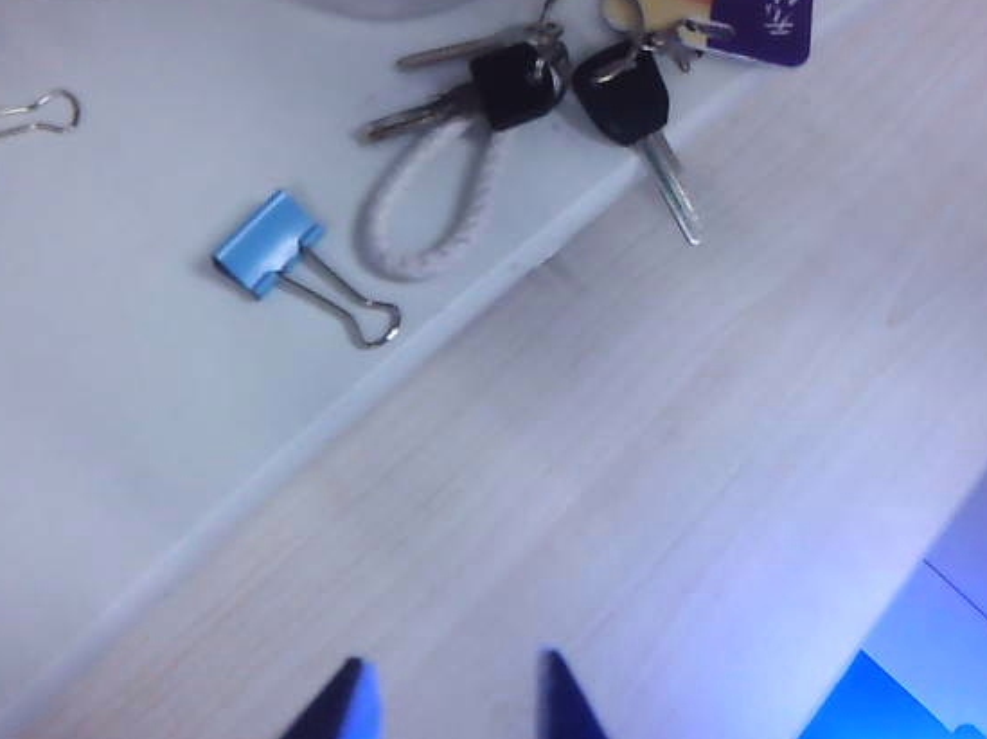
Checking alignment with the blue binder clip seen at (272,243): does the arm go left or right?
Left.
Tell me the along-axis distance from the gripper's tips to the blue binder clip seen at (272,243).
13.2 cm.
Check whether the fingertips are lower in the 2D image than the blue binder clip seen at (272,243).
Yes.
